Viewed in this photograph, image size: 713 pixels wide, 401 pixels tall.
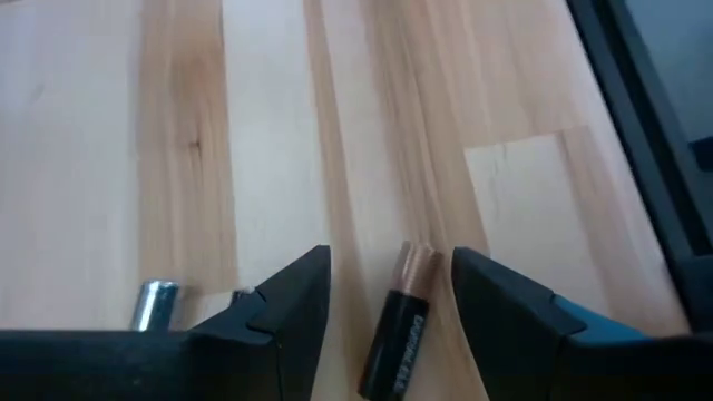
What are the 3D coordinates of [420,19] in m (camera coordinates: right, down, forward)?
(0.023, -0.071, 0.139)

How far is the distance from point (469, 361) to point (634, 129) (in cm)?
9.3

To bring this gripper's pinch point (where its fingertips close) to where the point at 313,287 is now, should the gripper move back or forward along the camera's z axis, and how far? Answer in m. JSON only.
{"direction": "back", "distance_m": 0.026}

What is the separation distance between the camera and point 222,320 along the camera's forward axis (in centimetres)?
6.3

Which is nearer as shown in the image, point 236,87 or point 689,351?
point 689,351

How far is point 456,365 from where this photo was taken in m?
0.109

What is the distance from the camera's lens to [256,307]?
0.068m

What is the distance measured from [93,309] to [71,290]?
1.1 centimetres

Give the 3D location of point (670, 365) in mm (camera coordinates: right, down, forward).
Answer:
(35, 18, 40)

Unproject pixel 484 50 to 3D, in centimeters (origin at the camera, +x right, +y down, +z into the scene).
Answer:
(4.6, -5.7, 13.3)

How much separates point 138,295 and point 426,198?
0.104 m

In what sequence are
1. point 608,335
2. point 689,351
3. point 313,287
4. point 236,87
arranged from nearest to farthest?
1. point 689,351
2. point 608,335
3. point 313,287
4. point 236,87

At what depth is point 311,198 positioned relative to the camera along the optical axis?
126 millimetres

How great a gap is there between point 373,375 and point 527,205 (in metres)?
0.072

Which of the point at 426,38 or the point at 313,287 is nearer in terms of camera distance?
the point at 313,287

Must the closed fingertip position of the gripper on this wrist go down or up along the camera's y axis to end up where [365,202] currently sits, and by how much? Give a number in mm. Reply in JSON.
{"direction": "up", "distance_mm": 20}

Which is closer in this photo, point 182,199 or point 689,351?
point 689,351

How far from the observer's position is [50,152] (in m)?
0.141

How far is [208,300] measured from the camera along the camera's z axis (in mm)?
121

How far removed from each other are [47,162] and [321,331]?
0.428ft

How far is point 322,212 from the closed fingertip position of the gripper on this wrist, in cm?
3.2

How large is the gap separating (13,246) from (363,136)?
0.445ft

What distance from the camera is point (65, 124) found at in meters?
0.143

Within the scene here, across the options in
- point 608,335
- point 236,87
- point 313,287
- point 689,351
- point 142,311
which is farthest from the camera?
point 236,87

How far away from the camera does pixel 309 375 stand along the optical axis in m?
0.084

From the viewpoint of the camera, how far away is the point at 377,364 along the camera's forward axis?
0.103 meters

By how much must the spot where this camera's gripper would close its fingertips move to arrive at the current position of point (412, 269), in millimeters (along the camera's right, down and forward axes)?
(6, 1, 1)
